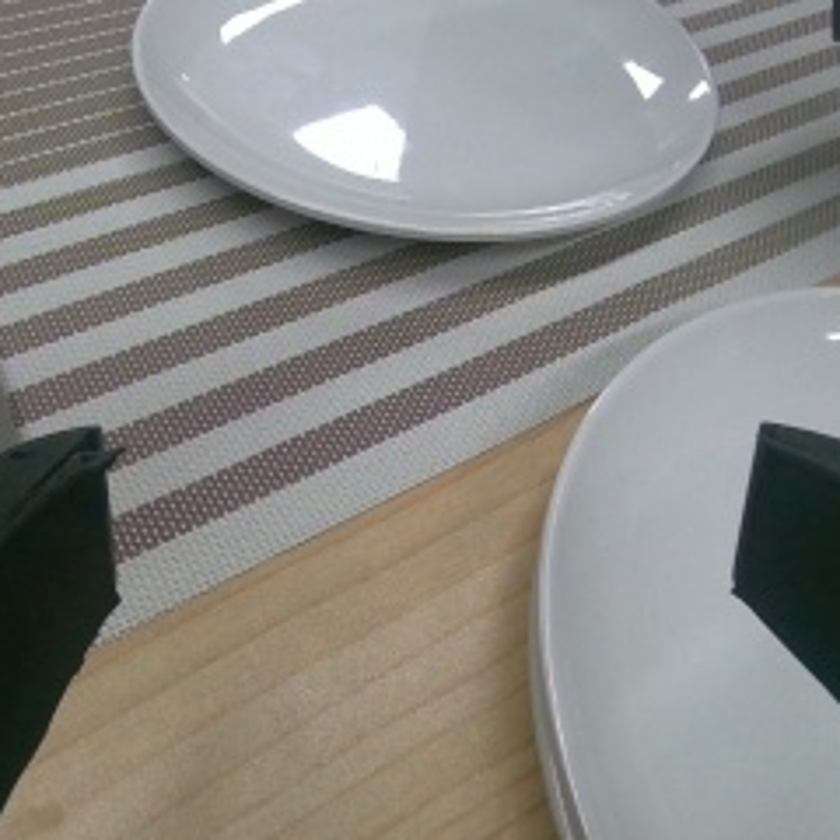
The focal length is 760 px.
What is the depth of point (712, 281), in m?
0.228
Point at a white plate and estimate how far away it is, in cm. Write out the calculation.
Pixel: (418, 117)
Opposite edges: (159, 119), (712, 119)
Apparent size = 712 - 159 = 553 px
Physical size ≈ 17.9 cm
Depth = focal length × physical size / apparent size = 760 × 17.9 / 553 = 24.6 cm
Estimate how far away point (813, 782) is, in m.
0.141
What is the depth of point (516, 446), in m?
0.188
